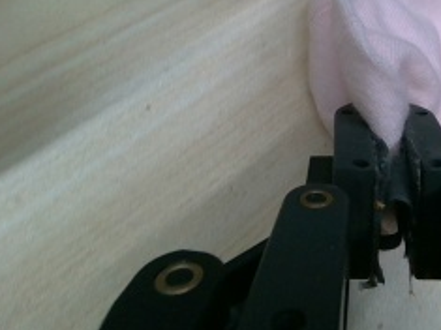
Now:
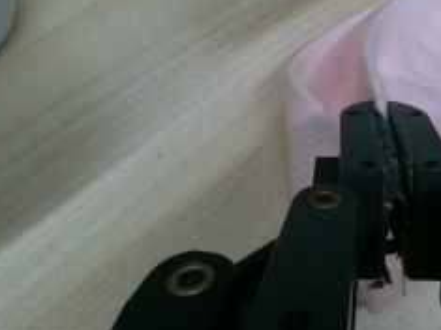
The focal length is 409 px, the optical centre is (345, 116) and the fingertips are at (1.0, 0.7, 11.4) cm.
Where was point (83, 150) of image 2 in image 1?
[63, 97]
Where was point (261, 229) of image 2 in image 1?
[259, 194]
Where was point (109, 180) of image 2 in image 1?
[90, 131]
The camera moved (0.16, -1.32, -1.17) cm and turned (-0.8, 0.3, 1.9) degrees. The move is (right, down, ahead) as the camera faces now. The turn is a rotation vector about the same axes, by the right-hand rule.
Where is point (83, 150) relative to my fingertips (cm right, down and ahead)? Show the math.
In image 1: (63, 97)
Lens distortion: small
With the camera's turn undone = (63, 97) rotated by (0.8, -0.3, -1.9) degrees = (59, 101)
Parallax in y = 101 - 150 = -49 px
Pixels from centre = 101 - 116 = -15 px
Depth = (focal length * move down - pixels from centre * move ahead) / parallax = (409 * (-1.32) - (-15) * (-1.17)) / (-49) = (-539.88 - 17.55) / (-49) = -557.43 / (-49) = 11.4 cm
Right of the camera = (x - centre x) * depth / focal length = (83 - 345) * 11.4 / 409 = -7.3 cm
Down from the camera = (y - centre y) * depth / focal length = (150 - 116) * 11.4 / 409 = 0.9 cm
From the fingertips = (right, down, depth) - fingertips = (-7.3, 0.9, 11.4) - (1.0, 0.7, 11.4) = (-8.3, 0.2, 0.0) cm
Between the fingers? no
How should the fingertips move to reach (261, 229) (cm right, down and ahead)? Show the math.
In image 1: (259, 194)
Lens distortion: small
With the camera's turn undone = (259, 194) rotated by (0.8, -0.3, -1.9) degrees = (260, 191)
Parallax in y = 191 - 229 = -38 px
Pixels from centre = 191 - 116 = 75 px
Depth = (focal length * move down - pixels from centre * move ahead) / parallax = (409 * (-1.32) - 75 * (-1.17)) / (-38) = (-539.88 - (-87.75)) / (-38) = -452.13 / (-38) = 11.9 cm
Right of the camera = (x - centre x) * depth / focal length = (261 - 345) * 11.9 / 409 = -2.4 cm
Down from the camera = (y - centre y) * depth / focal length = (229 - 116) * 11.9 / 409 = 3.3 cm
From the fingertips = (right, down, depth) - fingertips = (-2.4, 3.3, 11.9) - (1.0, 0.7, 11.4) = (-3.4, 2.6, 0.5) cm
Between the fingers? no
